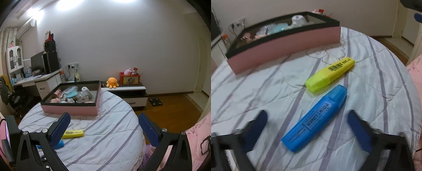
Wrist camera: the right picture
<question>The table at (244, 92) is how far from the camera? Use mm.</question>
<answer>141 mm</answer>
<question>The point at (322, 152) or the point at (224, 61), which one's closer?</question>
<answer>The point at (322, 152)</answer>
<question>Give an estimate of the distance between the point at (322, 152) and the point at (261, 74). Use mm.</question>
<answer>166 mm</answer>
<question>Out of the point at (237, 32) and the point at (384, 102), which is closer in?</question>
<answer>The point at (384, 102)</answer>
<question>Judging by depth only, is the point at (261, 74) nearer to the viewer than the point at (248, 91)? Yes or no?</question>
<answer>No</answer>
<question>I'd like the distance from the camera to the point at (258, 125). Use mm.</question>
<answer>85 mm</answer>
